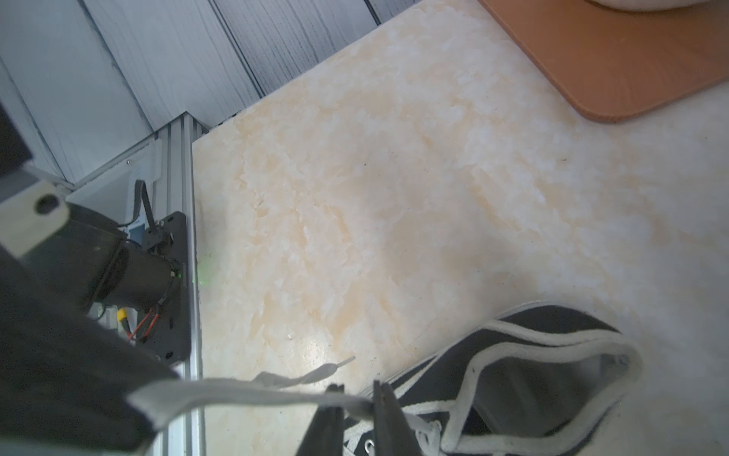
* **the brown tray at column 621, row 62 approach depth from the jaw tips:** 0.225 m
* **Up/down to aim the gripper at the brown tray (camera frame):** up
* **gripper lateral delta to the brown tray:** right by 0.244 m
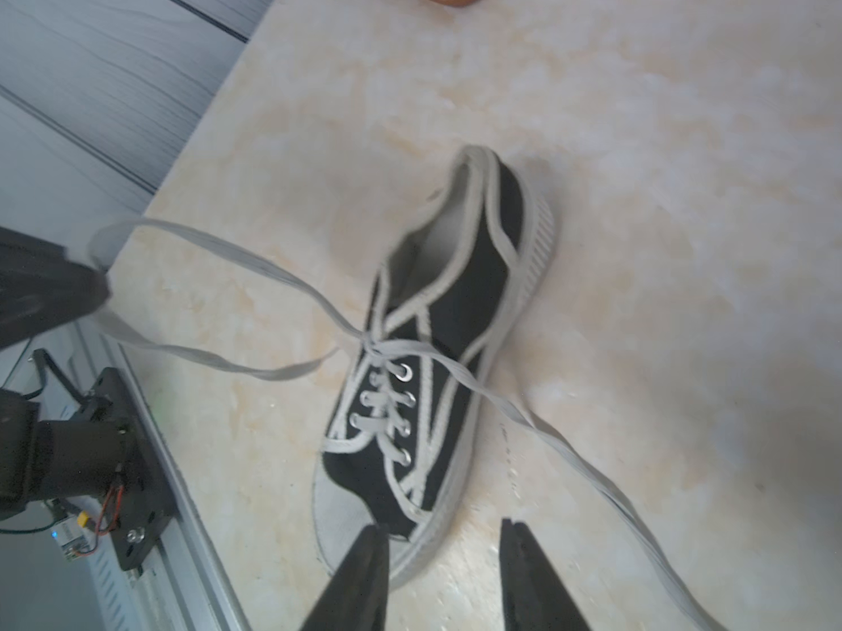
* **the shoe at column 458, row 278 approach depth from the jaw tips:** 0.106 m
* **Up/down to aim the gripper at the shoe at column 458, row 278 (camera frame):** up
* **gripper lateral delta to the shoe at column 458, row 278:** right by 0.005 m
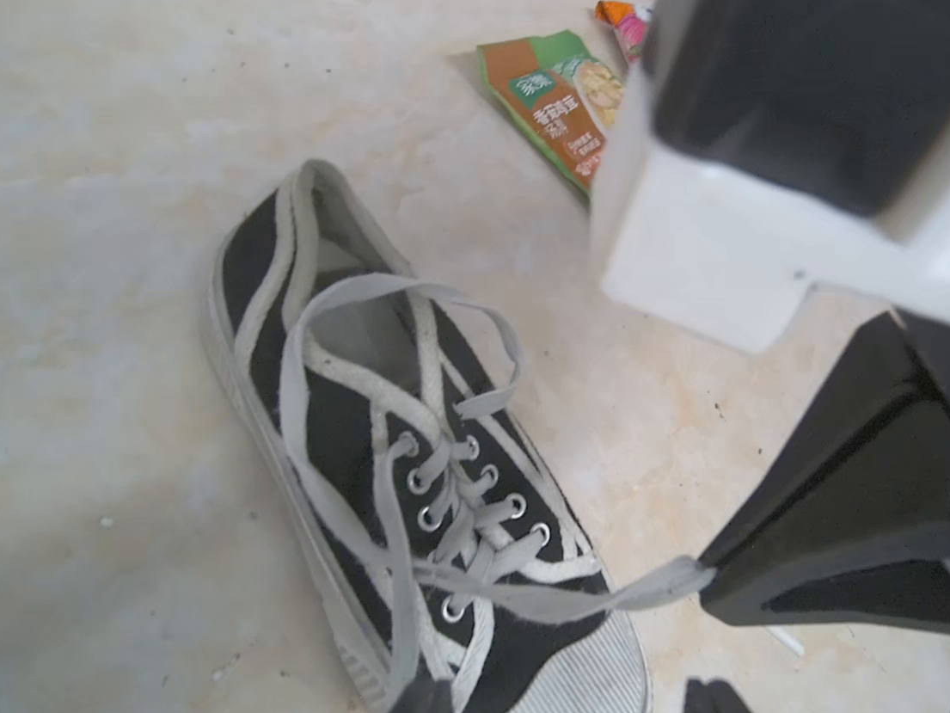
* **the shoe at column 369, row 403 approach depth from the jaw tips:** 0.103 m
* **Up/down to aim the gripper at the green packet (camera frame):** up
* **gripper lateral delta to the shoe:** left by 0.061 m
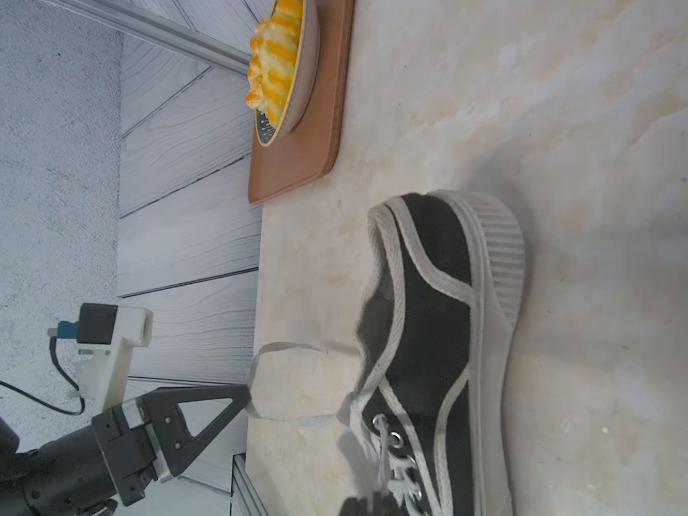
* **the shoe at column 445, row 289 approach depth from the jaw tips:** 0.085 m
* **Up/down to aim the gripper at the shoe (camera frame):** up
* **gripper lateral delta to the shoe:** right by 0.033 m
